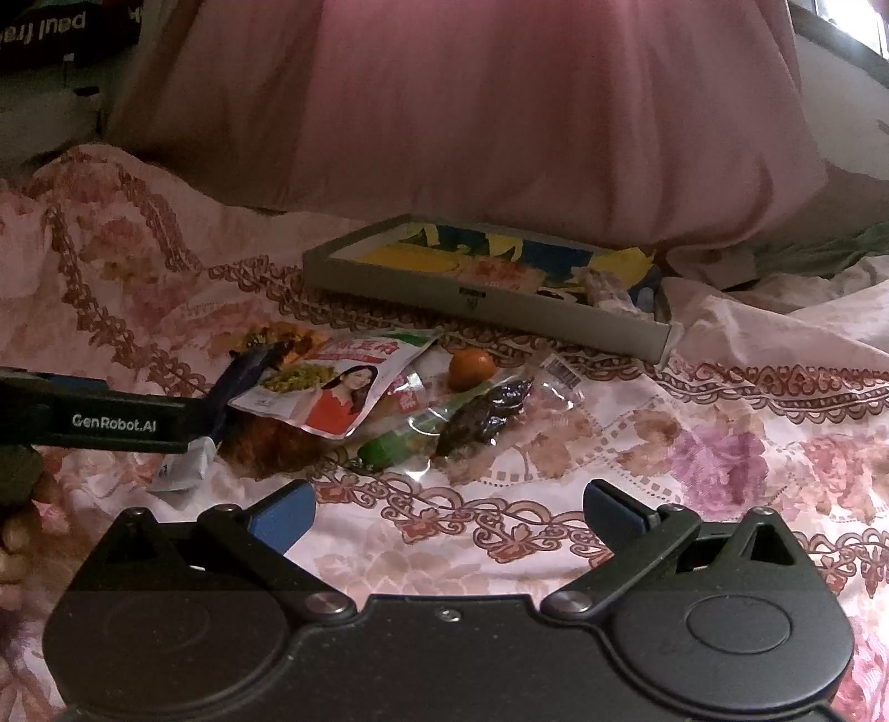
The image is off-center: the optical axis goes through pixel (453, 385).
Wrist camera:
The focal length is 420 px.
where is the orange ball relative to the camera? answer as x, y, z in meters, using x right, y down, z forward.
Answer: (0.015, -0.011, 0.290)
